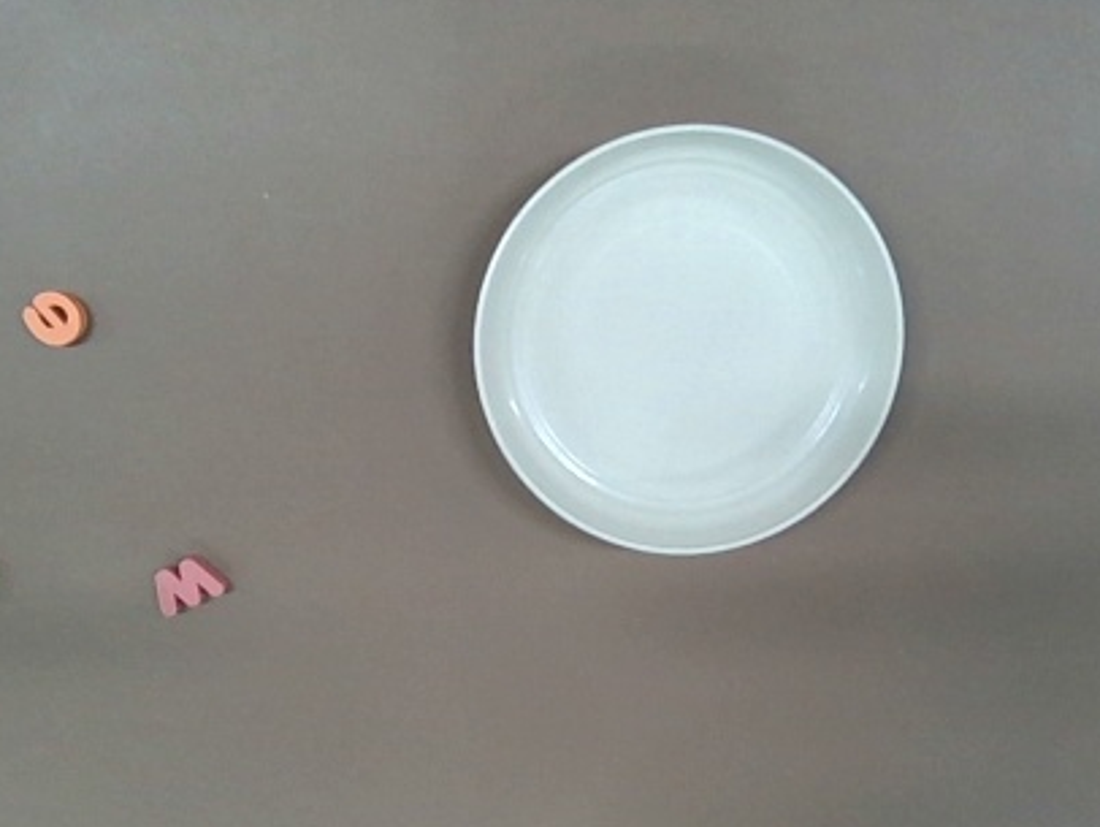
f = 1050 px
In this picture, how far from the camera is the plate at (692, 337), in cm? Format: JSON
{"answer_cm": 50.1}
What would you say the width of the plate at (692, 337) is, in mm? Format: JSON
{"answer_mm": 197}
